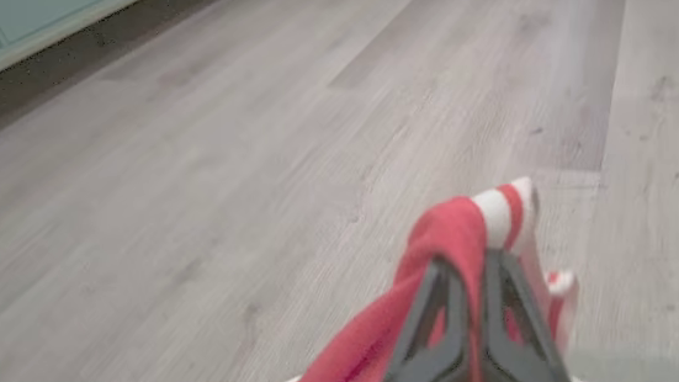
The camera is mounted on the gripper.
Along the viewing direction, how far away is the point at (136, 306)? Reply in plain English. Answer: The point at (136, 306) sits 107 cm from the camera.
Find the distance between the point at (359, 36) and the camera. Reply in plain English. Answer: The camera sees the point at (359, 36) at a depth of 191 cm.
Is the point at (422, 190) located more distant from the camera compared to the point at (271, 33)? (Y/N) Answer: N
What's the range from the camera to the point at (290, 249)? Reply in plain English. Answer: The point at (290, 249) appears at a camera distance of 110 cm.
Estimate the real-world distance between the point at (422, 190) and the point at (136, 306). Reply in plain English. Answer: Taking depth into account, the point at (422, 190) and the point at (136, 306) are 53 cm apart.
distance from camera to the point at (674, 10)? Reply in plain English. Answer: The camera's distance to the point at (674, 10) comes out to 168 cm.
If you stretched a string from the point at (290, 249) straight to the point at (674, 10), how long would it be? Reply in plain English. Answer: Measured point to point, the point at (290, 249) and the point at (674, 10) are 141 cm apart.
